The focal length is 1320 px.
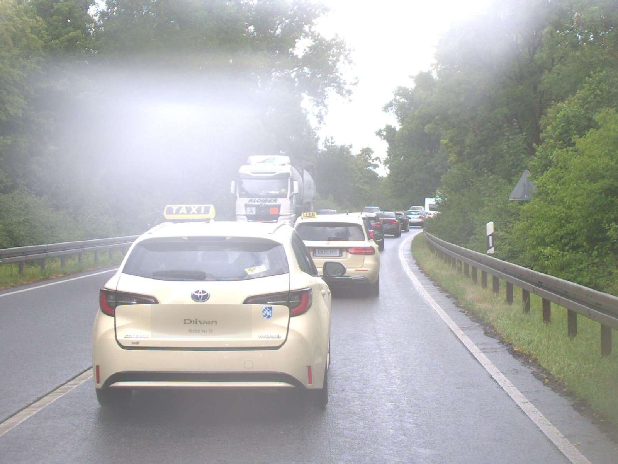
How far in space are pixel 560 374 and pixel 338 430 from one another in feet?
12.1

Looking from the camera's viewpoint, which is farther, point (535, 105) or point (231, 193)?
point (231, 193)

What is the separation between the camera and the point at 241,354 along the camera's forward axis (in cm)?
903

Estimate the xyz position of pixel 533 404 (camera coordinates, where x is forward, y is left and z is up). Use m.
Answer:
(10.61, -1.81, -1.37)

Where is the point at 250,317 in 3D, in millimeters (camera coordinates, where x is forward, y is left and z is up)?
(9035, 396, -580)

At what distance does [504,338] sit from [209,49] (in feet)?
155

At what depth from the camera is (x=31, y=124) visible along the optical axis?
39737mm

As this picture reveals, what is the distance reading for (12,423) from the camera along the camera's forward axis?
9810mm

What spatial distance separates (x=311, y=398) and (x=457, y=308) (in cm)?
1182

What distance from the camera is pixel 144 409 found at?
938cm

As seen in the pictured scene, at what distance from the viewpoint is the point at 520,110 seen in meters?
49.0

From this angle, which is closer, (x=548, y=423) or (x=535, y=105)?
(x=548, y=423)

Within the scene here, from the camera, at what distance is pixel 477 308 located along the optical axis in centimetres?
2048

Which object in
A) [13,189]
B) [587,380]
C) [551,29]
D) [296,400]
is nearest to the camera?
[296,400]

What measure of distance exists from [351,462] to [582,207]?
18.4 meters

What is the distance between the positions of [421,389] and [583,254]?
46.8 feet

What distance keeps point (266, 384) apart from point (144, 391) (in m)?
0.84

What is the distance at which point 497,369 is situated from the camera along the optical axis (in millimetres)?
13060

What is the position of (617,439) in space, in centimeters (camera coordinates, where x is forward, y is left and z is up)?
(907, -211, -141)

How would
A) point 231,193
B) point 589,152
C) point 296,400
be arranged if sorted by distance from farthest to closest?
point 231,193 → point 589,152 → point 296,400

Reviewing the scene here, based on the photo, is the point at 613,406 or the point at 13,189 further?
the point at 13,189

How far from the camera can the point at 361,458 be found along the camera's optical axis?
326 inches

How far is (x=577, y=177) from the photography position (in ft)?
85.6
